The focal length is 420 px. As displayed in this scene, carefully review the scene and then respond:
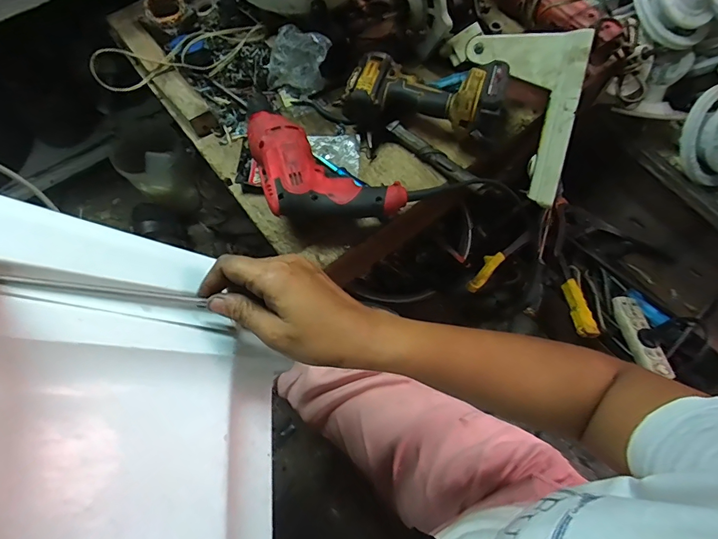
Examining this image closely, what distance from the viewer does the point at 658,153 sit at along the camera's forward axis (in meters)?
0.78

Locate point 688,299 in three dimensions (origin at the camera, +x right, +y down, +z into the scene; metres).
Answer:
(0.596, 0.055, 0.756)

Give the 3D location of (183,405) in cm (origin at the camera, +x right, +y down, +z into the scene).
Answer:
(-12.4, 9.6, 29.4)

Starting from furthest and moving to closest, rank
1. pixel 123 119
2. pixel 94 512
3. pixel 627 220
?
pixel 123 119 > pixel 627 220 > pixel 94 512

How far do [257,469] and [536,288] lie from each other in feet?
1.89

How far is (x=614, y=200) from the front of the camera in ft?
2.63

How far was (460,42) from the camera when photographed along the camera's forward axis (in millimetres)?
637

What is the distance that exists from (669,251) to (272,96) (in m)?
0.76

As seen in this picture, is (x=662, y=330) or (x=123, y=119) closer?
(x=662, y=330)

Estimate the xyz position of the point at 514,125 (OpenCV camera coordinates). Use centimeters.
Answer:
(24.0, -22.1, 64.4)

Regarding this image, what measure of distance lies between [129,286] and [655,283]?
2.814 ft

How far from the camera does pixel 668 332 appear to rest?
730 mm

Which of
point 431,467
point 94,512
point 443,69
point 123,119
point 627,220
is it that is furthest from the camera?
point 123,119

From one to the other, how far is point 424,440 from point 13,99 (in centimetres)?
110.5

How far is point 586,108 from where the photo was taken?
80.5 cm

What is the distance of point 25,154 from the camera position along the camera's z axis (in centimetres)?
96.6

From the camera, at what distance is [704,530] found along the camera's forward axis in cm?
20.9

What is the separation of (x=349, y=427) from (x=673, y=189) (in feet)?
2.37

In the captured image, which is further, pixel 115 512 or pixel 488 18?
pixel 488 18

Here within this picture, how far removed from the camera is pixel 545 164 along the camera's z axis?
24.47 inches

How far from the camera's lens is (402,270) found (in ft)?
2.72

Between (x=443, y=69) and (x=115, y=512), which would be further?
(x=443, y=69)

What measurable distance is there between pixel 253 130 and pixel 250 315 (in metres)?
0.36
